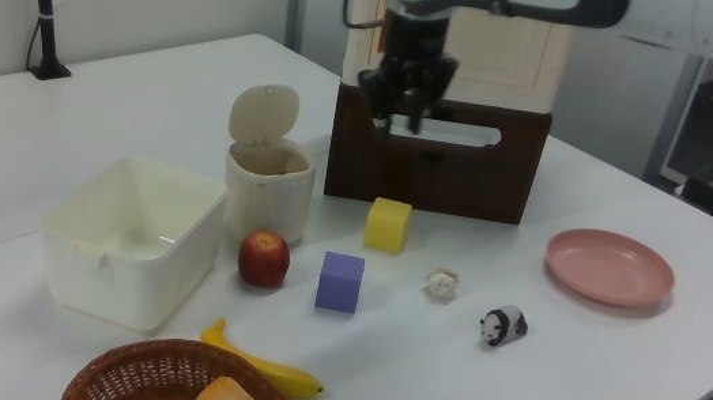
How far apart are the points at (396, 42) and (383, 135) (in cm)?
13.4
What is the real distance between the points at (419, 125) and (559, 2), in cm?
39.4
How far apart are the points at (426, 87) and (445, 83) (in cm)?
3.4
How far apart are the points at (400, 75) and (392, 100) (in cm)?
3.3
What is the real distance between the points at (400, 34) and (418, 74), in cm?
7.3
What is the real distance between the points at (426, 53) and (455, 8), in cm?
6.0
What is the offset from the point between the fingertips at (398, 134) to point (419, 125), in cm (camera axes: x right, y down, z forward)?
2.8, -1.0, -0.6
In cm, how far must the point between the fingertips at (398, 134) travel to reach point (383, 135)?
3.1
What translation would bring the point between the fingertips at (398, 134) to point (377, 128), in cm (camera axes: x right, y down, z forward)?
-3.0, -0.4, -2.4
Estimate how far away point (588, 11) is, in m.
0.68
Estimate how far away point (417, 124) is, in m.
1.08
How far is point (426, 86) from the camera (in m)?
1.04
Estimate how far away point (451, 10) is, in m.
0.94
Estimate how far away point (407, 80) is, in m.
1.01
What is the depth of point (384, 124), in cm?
105.7
